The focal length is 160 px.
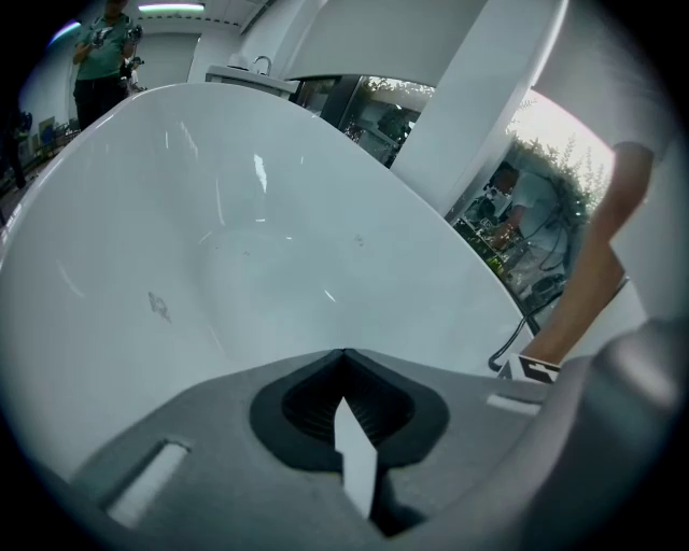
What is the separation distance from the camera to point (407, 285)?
43.6 cm

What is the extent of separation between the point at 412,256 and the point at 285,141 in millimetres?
661

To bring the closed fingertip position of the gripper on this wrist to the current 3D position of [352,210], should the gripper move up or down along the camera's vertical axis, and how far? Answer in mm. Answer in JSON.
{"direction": "up", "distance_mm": 256}

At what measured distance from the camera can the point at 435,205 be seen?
1.364ft

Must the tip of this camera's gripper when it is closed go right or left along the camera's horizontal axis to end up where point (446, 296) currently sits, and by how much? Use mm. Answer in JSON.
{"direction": "right", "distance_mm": 243}

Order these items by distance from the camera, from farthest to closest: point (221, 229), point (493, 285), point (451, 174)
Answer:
point (221, 229)
point (451, 174)
point (493, 285)

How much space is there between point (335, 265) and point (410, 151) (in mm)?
451

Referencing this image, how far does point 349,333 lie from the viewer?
52.1 centimetres

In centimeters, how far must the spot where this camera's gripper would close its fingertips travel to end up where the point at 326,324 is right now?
43.5

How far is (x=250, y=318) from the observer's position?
442 mm

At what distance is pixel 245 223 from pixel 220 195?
0.513 ft

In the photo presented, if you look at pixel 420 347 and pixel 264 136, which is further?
pixel 264 136

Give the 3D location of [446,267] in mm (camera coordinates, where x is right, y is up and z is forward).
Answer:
(243, 14, 356)

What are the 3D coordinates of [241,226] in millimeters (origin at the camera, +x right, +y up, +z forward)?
(-440, 198, 609)

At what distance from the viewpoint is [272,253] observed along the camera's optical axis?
609 millimetres

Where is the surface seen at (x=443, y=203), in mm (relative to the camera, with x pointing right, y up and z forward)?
(282, 201, 410)

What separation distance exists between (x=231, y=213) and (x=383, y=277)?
2.095 ft

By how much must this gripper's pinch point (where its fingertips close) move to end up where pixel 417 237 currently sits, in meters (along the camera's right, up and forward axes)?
(0.176, 0.145, 0.284)

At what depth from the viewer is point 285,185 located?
60.3 centimetres

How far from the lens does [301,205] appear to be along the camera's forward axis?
618 millimetres

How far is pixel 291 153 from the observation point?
553mm

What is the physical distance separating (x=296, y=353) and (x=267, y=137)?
812 mm

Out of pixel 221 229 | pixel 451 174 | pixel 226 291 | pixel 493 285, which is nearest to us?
pixel 493 285

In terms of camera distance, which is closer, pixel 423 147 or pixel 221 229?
pixel 423 147

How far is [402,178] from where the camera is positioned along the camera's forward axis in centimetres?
45.4

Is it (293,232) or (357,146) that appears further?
(293,232)

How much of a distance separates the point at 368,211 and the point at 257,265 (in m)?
0.432
